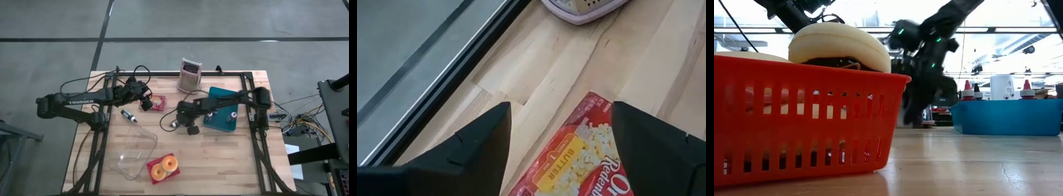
Prompt: Determine the lateral and vertical displacement of the end effector required to align it with the red popcorn packet at (574, 163) in the gripper's frame.
(A) left 0.023 metres, up 0.119 metres (B) left 0.023 metres, down 0.119 metres (C) right 0.023 metres, down 0.119 metres (D) right 0.023 metres, up 0.119 metres
Response: (C) right 0.023 metres, down 0.119 metres

Prompt: remaining TCP advance to the red popcorn packet at (574, 163)?
(A) 0.191 metres (B) 0.106 metres (C) 0.345 metres
Response: (B) 0.106 metres

